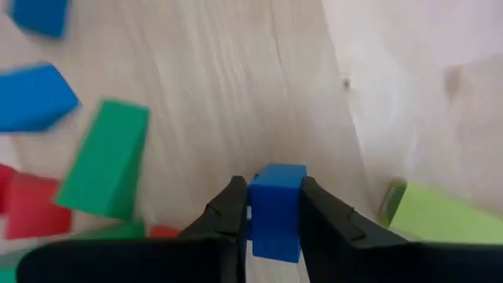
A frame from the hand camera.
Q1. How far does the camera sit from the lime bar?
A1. approx. 112 millimetres

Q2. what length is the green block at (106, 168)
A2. approx. 60 millimetres

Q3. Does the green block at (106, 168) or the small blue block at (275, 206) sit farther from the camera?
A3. the green block

